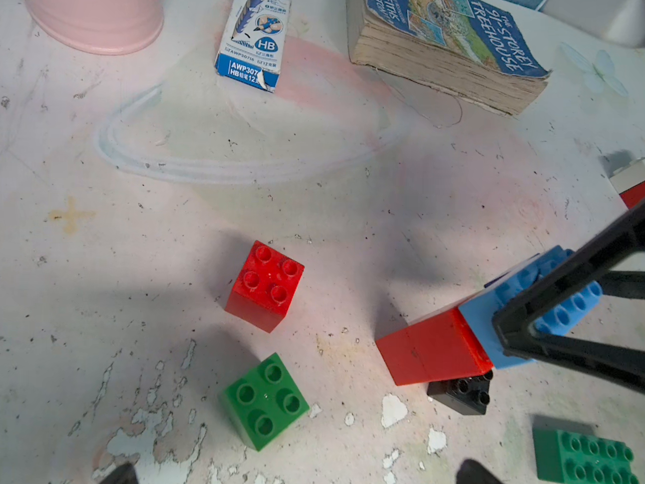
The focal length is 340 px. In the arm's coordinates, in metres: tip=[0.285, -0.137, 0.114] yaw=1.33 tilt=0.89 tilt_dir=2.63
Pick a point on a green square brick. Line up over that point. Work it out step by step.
Green square brick: at (263, 399)
Spot straight below the gripper: (251, 448)
Error right in the image ≈ 0.004 m
Error up in the image ≈ 0.021 m
Image right, in the arm's axes = (cos(yaw), sin(yaw)) = (cos(1.33), sin(1.33)) = (0.238, 0.971)
Image up, in the arm's axes = (-sin(yaw), cos(yaw)) = (-0.971, 0.238)
Move = error right × image right + error up × image up = 0.004 × (0.238, 0.971) + 0.021 × (-0.971, 0.238) = (-0.019, 0.009) m
Target = tip + move = (0.285, -0.137) + (-0.019, 0.009) = (0.266, -0.128) m
Distance to move = √((-0.019)² + 0.009²) = 0.021 m
Lined up before moving (within 0.02 m)? 0.021 ≥ 0.02, so no
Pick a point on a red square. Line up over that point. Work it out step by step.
Red square: at (266, 284)
Spot straight below the gripper: (251, 448)
Error right in the image ≈ 0.004 m
Error up in the image ≈ 0.075 m
Image right, in the arm's axes = (cos(yaw), sin(yaw)) = (cos(1.33), sin(1.33)) = (0.238, 0.971)
Image up, in the arm's axes = (-sin(yaw), cos(yaw)) = (-0.971, 0.238)
Move = error right × image right + error up × image up = 0.004 × (0.238, 0.971) + 0.075 × (-0.971, 0.238) = (-0.072, 0.022) m
Target = tip + move = (0.285, -0.137) + (-0.072, 0.022) = (0.213, -0.115) m
Distance to move = √((-0.072)² + 0.022²) = 0.075 m
Lined up before moving (within 0.02 m)? 0.075 ≥ 0.02, so no
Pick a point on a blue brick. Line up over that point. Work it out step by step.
Blue brick: at (490, 300)
Spot straight below the gripper: (251, 448)
Error right in the image ≈ 0.089 m
Error up in the image ≈ 0.055 m
Image right, in the arm's axes = (cos(yaw), sin(yaw)) = (cos(1.33), sin(1.33)) = (0.238, 0.971)
Image up, in the arm's axes = (-sin(yaw), cos(yaw)) = (-0.971, 0.238)
Move = error right × image right + error up × image up = 0.089 × (0.238, 0.971) + 0.055 × (-0.971, 0.238) = (-0.032, 0.100) m
Target = tip + move = (0.285, -0.137) + (-0.032, 0.100) = (0.253, -0.037) m
Distance to move = √((-0.032)² + 0.100²) = 0.105 m
Lined up before moving (within 0.02 m)? 0.105 ≥ 0.02, so no
